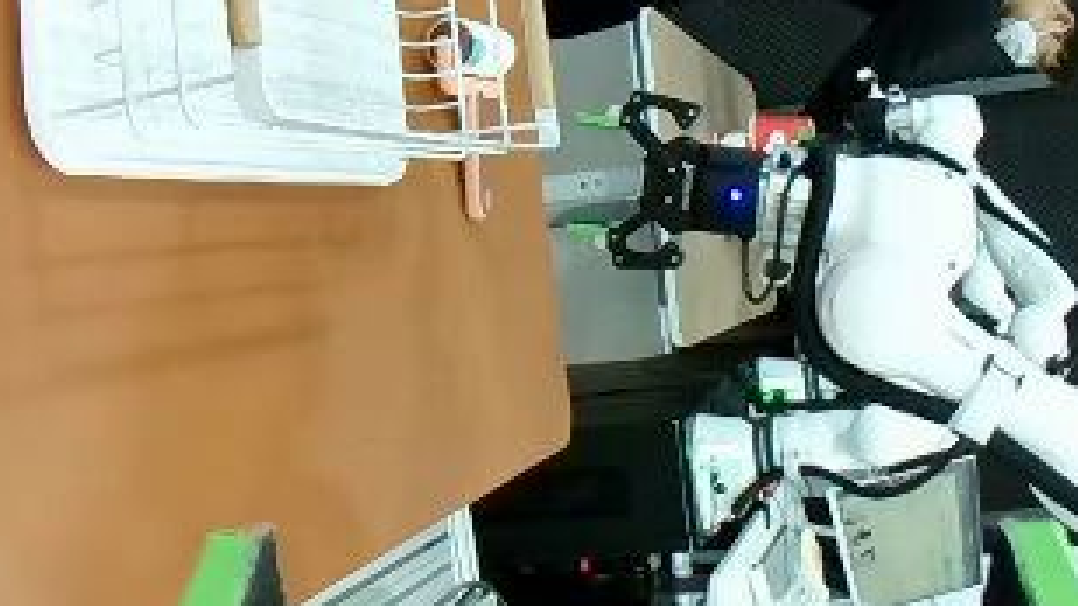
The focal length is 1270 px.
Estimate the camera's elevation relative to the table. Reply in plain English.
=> The camera is at 39.8 cm.
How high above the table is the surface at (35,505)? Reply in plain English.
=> Its height is 0.0 cm.
